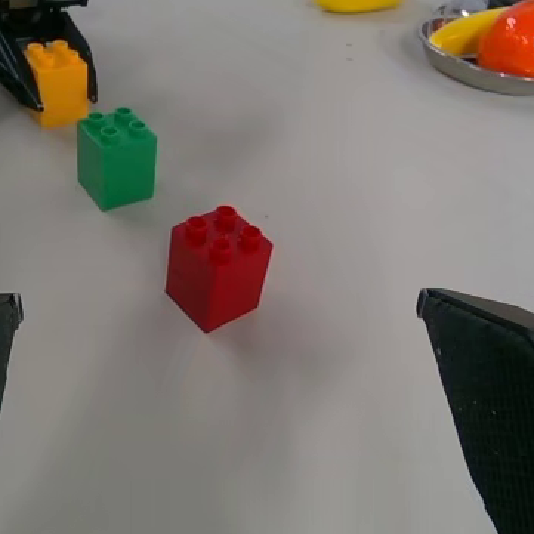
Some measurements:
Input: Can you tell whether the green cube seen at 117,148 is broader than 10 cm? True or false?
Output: False
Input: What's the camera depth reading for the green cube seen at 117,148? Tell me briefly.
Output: The camera is separated from the green cube seen at 117,148 by 28.8 cm.
